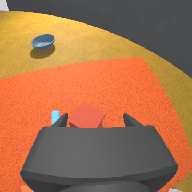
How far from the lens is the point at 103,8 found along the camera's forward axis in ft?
1.607

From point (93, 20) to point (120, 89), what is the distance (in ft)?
1.655

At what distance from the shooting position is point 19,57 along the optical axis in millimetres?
328

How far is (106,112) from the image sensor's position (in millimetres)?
261

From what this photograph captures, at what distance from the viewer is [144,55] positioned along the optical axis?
0.399 m

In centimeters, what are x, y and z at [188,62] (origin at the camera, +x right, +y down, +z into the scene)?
(46.0, -16.3, 44.5)

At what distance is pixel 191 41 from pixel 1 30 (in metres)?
0.975

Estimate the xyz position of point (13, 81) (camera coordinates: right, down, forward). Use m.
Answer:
(-0.228, -0.040, 0.274)

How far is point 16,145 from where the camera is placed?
0.194 m

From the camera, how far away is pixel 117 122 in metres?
0.251

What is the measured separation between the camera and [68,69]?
315 millimetres

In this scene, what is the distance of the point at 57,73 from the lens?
303 millimetres

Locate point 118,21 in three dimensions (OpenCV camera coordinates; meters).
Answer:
(0.117, -0.377, 0.513)

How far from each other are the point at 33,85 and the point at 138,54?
0.360m

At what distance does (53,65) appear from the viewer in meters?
0.318

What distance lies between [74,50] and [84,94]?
0.573ft
